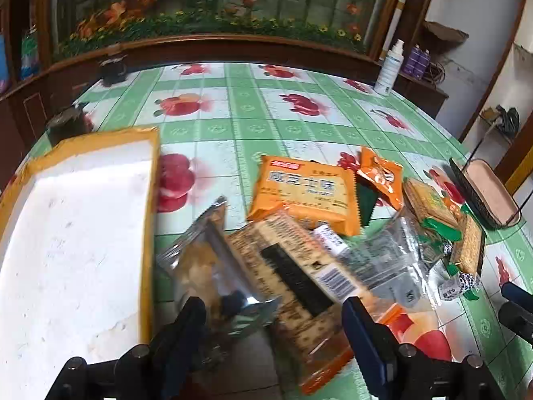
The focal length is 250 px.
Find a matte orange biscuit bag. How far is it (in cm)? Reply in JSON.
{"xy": [307, 193], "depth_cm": 21.3}
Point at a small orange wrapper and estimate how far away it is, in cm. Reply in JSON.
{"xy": [381, 173], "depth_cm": 27.0}
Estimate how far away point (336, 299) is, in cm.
14.2
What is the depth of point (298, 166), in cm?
23.0
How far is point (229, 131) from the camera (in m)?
0.297
